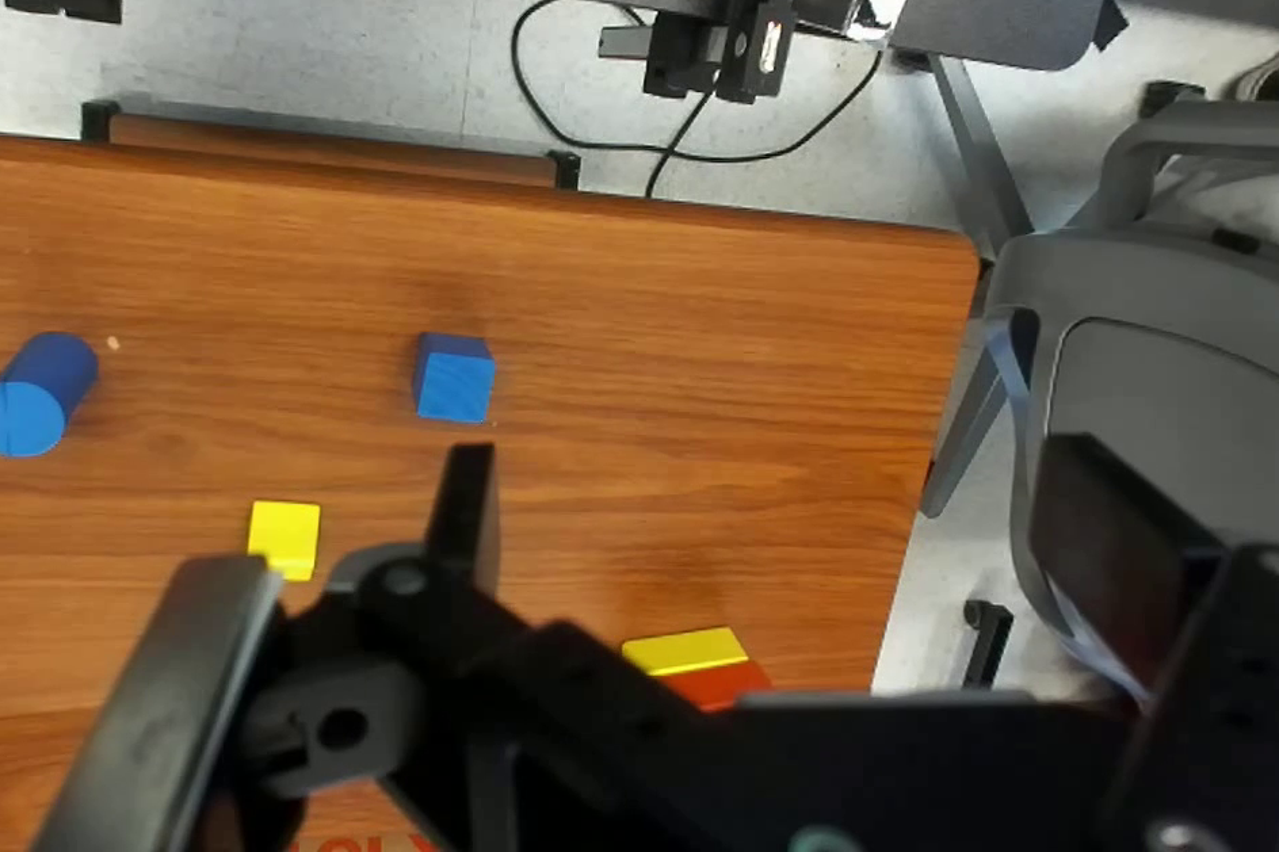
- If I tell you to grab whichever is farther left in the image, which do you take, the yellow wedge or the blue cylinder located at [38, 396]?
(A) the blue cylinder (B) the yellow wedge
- A
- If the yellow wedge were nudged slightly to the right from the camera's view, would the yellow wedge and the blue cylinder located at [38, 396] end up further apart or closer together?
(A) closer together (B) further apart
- B
